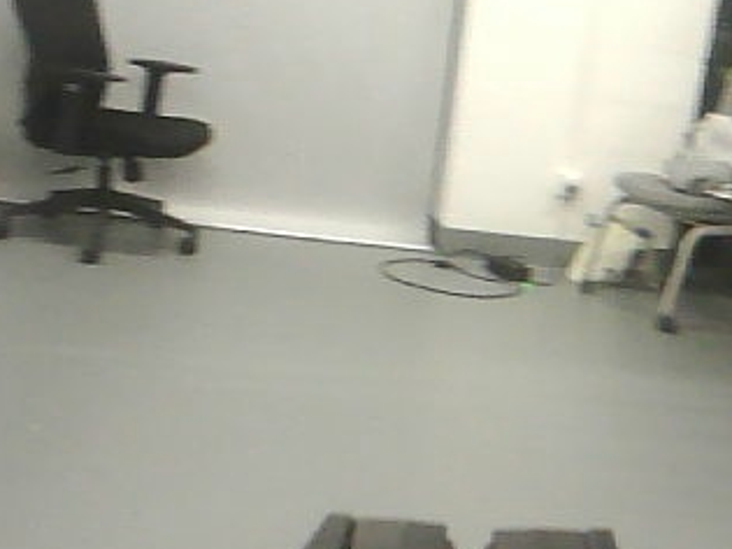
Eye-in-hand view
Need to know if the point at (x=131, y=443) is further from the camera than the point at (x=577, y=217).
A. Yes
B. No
B
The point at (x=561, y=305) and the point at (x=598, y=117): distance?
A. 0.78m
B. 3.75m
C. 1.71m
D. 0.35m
A
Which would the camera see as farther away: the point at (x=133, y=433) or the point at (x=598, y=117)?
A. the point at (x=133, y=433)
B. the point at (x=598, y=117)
B
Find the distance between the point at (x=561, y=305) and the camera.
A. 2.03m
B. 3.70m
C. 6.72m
B
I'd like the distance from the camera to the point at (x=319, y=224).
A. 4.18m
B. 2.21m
A
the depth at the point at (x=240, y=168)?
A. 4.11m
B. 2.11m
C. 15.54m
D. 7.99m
A
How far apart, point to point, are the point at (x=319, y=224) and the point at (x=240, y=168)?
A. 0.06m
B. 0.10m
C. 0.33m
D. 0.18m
C
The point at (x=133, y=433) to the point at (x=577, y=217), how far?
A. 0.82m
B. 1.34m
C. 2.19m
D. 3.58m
C
